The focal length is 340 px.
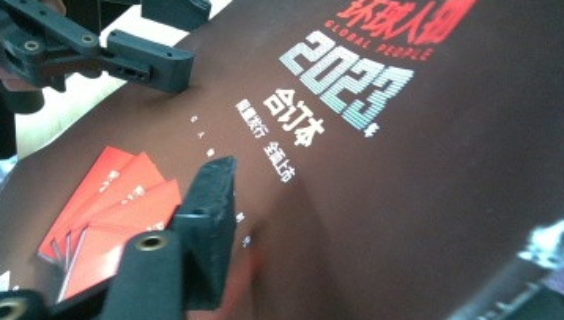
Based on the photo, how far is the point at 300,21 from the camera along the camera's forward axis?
0.173 metres

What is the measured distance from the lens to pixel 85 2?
0.202 m

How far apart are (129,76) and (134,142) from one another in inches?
1.33

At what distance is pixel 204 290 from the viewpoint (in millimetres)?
77

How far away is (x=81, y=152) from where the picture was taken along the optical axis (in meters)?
0.190

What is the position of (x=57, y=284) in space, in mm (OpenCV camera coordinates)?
(-97, 54, 143)

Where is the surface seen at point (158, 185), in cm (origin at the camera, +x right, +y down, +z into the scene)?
(-5.6, 1.1, 15.4)

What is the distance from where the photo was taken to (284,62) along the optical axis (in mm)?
162

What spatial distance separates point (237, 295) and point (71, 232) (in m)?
0.097

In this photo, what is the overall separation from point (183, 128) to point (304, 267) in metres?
0.094

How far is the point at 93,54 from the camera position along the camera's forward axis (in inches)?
6.00

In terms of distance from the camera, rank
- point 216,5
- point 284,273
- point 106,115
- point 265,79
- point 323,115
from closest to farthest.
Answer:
point 284,273, point 323,115, point 265,79, point 106,115, point 216,5

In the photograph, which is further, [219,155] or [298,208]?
[219,155]

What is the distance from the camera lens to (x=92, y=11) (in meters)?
0.209

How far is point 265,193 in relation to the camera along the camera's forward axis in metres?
0.131

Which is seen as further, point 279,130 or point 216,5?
point 216,5

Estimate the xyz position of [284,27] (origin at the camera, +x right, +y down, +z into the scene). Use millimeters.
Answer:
(1, -67, 175)

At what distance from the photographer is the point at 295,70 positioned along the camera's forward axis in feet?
0.513

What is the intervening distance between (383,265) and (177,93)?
145mm

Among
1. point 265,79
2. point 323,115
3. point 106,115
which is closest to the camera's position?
point 323,115

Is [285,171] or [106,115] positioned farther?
[106,115]

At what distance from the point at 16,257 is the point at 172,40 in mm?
203

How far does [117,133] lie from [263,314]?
0.131 metres
